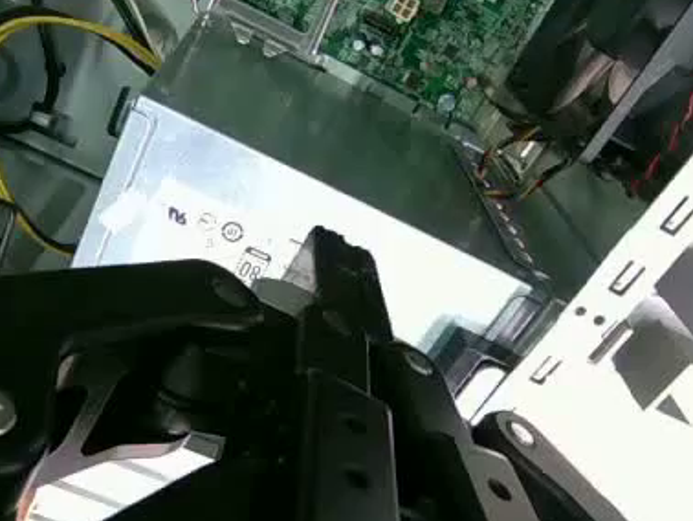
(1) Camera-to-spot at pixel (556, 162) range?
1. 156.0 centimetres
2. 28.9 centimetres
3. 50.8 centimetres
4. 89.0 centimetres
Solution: 2. 28.9 centimetres
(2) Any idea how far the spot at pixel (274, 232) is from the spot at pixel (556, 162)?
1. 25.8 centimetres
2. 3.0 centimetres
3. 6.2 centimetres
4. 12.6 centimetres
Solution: 4. 12.6 centimetres
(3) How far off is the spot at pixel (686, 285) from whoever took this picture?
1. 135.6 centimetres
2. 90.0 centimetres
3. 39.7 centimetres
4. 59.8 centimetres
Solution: 3. 39.7 centimetres
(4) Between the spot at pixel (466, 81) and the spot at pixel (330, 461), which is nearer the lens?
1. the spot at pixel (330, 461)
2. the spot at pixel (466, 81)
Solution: 1. the spot at pixel (330, 461)
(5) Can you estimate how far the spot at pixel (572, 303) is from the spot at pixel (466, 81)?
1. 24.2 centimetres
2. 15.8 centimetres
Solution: 2. 15.8 centimetres
